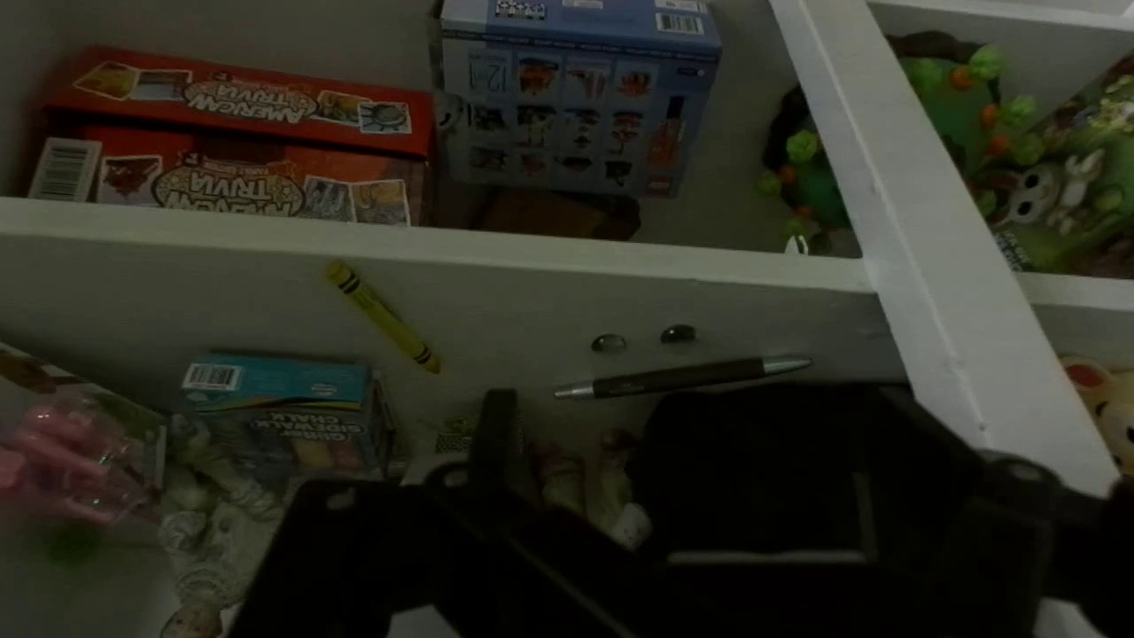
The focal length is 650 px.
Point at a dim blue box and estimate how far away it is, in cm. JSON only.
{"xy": [580, 76], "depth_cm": 45.0}
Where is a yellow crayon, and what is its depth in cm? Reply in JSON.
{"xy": [348, 282], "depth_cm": 28.1}
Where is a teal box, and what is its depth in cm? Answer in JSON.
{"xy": [289, 410], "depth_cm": 32.1}
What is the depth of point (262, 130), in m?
0.477
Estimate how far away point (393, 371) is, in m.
0.346
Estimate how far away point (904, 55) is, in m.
0.487
